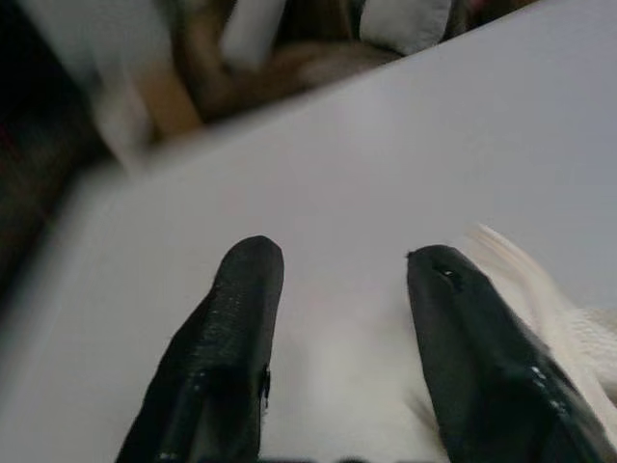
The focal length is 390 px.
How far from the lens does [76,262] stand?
13.39 inches

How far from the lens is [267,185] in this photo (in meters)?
0.35

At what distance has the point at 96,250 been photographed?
1.140 feet

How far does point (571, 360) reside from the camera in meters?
0.15

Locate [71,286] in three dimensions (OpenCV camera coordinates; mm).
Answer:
(-193, 44, 316)

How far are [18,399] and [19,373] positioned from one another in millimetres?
23

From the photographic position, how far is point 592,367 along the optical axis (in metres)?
0.14

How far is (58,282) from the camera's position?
1.069ft

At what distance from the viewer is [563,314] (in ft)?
0.57

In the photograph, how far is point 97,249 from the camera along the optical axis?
34.8 centimetres

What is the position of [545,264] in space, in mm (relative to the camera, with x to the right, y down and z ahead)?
(121, 16, 201)

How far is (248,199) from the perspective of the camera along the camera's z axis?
1.112 ft

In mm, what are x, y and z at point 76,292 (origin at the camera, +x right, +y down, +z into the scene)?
(-185, 47, 308)
